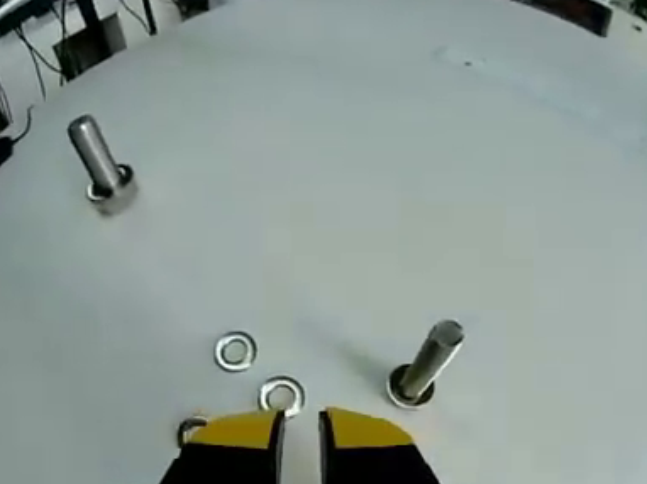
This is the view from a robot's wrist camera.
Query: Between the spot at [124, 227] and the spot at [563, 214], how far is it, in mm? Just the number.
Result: 283
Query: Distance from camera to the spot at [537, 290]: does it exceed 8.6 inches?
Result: no
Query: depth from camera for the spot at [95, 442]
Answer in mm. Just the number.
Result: 118
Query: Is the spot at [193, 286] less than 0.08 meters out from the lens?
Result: no
